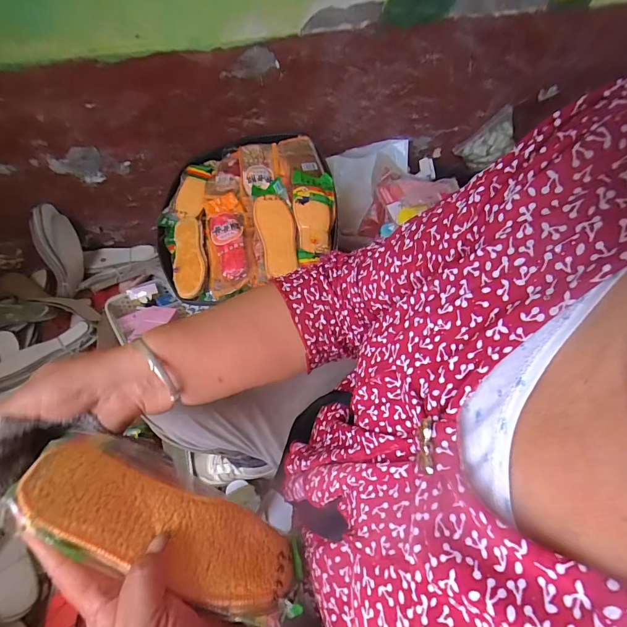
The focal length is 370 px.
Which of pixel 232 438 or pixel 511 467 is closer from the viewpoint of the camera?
pixel 511 467

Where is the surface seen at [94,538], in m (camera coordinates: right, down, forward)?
(-0.137, 0.141, 0.233)

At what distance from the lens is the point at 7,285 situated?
103.3 cm

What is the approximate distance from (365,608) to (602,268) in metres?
0.22

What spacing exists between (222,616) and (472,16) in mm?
1299

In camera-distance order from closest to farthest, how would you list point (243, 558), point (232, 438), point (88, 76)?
point (243, 558), point (232, 438), point (88, 76)

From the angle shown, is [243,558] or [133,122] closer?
[243,558]

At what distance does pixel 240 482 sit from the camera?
0.73m

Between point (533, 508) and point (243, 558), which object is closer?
point (533, 508)

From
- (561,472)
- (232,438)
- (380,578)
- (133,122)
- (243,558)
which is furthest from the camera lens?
(133,122)

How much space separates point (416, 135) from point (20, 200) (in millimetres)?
1143

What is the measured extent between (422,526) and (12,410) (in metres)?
0.28

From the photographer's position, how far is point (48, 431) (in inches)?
10.85

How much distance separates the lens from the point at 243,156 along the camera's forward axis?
83.4cm

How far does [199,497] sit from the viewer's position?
0.964ft

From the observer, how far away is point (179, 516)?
0.28 meters

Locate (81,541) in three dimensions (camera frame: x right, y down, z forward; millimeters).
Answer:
(-142, 139, 229)

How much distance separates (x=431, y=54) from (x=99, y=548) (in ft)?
4.04

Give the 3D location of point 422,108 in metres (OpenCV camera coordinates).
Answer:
(0.330, -0.623, 1.135)

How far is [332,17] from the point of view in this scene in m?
0.86

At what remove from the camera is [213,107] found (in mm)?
938

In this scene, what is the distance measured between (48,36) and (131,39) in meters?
0.18

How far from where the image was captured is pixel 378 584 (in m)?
0.21
